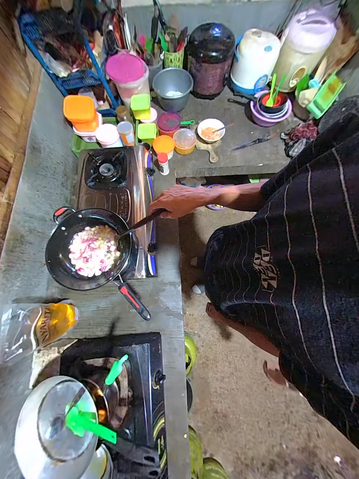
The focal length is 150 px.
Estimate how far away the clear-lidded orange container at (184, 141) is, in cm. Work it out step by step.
Endpoints: (184, 128), (184, 155)
Physical size ~ 15.9 cm
Apparent size = 155 - 128 = 27 px
Depth = focal length * physical size / apparent size = 150 * 15.9 / 27 = 88.3 cm
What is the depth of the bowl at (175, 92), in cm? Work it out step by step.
Endpoints: (173, 67), (173, 111)
Physical size ~ 27.0 cm
Apparent size = 111 - 67 = 44 px
Depth = focal length * physical size / apparent size = 150 * 27.0 / 44 = 92.0 cm
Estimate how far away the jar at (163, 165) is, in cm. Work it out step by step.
Endpoints: (161, 152), (165, 175)
Physical size ~ 12.7 cm
Apparent size = sqrt((165 - 161)**2 + (175 - 152)**2) = 23 px
Depth = focal length * physical size / apparent size = 150 * 12.7 / 23 = 82.8 cm
